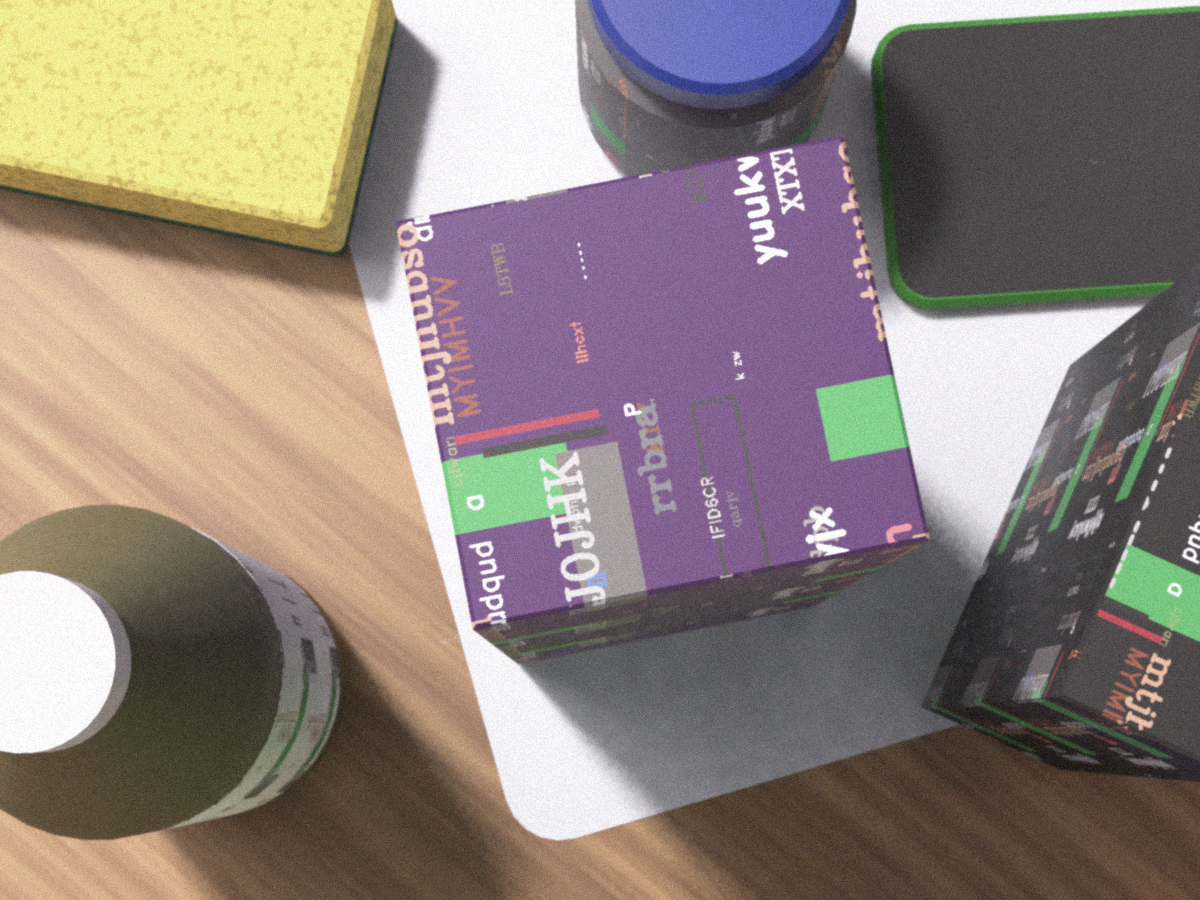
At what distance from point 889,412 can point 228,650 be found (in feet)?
0.441

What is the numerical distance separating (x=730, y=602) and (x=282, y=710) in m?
0.093

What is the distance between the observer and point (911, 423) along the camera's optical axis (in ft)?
1.898

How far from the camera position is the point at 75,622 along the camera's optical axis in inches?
15.00

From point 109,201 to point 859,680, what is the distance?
0.726 ft

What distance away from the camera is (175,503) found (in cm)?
57.7

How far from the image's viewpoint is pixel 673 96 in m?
0.500

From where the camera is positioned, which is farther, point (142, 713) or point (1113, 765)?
point (1113, 765)

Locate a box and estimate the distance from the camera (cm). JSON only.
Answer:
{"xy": [662, 400], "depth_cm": 37.6}

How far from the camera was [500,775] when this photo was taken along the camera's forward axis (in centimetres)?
56.8

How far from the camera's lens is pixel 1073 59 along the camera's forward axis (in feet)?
1.908

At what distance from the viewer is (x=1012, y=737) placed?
534mm

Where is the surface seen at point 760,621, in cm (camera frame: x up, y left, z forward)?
(-4.3, -4.0, 57.3)

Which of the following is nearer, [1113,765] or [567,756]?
[1113,765]

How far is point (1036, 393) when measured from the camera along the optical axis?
580 millimetres

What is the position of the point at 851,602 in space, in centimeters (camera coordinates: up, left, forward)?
(-3.8, -6.3, 57.3)

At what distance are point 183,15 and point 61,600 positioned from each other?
0.215 m
